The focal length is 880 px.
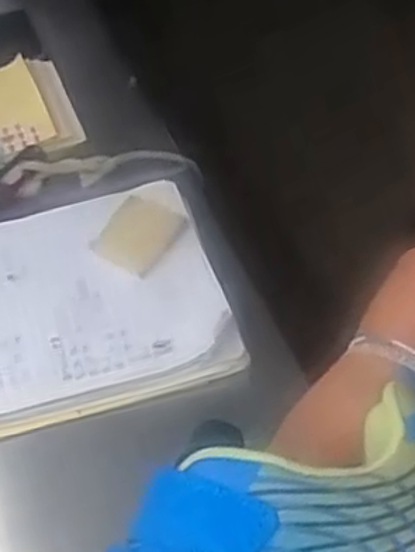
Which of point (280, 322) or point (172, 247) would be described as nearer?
point (172, 247)

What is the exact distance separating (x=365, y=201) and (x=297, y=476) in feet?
4.292

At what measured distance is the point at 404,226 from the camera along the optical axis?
1.589m

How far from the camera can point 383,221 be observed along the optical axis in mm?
1570

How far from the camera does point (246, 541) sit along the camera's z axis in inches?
10.47

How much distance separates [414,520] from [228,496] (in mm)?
56

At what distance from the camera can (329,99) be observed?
173.6 cm

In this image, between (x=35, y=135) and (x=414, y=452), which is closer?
(x=414, y=452)

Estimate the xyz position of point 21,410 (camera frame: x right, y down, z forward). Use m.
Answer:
(-0.105, 0.076, 0.493)

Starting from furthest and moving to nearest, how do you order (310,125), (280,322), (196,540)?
(310,125), (280,322), (196,540)

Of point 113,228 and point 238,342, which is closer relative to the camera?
point 238,342

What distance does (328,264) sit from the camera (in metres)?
1.535

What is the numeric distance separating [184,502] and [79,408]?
23.5 cm

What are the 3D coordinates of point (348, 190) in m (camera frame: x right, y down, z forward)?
(0.239, -0.148, 1.514)

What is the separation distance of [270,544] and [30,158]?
0.416 metres

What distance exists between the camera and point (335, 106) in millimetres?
1754

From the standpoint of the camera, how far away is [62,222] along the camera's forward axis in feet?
1.913

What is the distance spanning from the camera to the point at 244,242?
1.505 meters

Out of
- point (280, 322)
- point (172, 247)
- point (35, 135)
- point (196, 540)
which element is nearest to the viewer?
point (196, 540)

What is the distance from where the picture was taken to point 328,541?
0.874 ft

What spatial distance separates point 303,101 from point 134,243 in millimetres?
1229

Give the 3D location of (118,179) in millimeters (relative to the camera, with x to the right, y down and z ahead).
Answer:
(-63, -69, 616)
